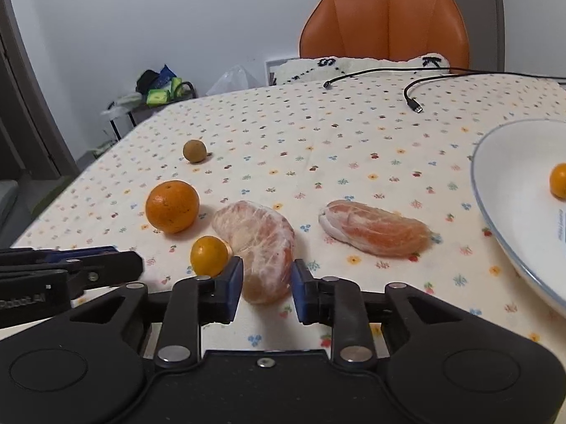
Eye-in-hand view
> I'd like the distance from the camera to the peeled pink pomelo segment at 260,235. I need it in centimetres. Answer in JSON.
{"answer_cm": 19.0}
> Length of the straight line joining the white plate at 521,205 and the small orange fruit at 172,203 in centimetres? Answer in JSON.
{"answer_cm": 25.3}
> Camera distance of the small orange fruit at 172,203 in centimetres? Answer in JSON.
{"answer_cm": 22.2}
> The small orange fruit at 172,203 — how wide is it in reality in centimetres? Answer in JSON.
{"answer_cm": 4.1}
